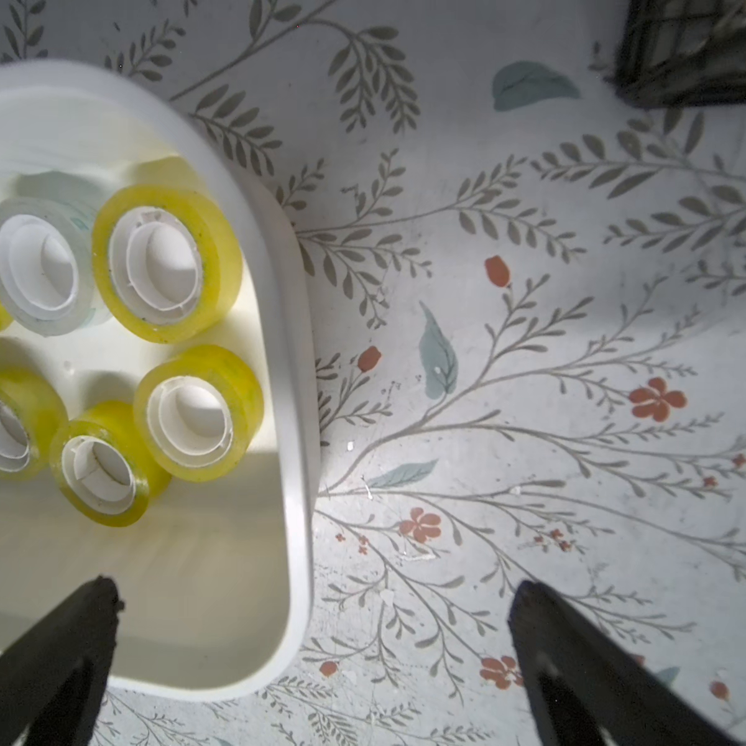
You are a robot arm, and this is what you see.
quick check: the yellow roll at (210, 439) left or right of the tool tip left
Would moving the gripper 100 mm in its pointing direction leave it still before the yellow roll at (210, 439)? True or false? false
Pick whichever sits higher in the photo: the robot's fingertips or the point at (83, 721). the robot's fingertips
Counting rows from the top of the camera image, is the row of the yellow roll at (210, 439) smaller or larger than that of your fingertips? smaller
